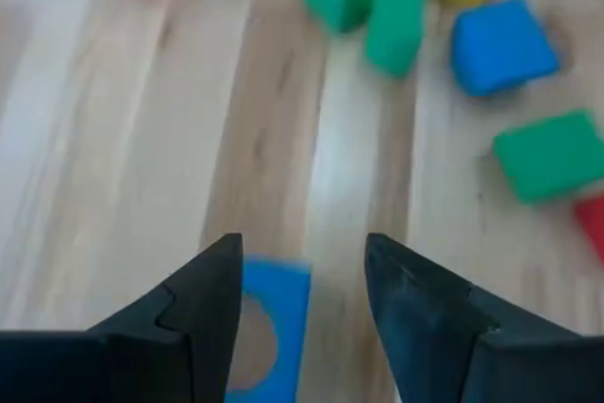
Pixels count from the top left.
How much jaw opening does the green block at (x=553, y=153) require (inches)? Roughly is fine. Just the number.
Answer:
1
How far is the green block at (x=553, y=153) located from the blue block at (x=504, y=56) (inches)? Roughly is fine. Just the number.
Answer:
2
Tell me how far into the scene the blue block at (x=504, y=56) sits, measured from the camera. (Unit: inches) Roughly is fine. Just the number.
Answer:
7
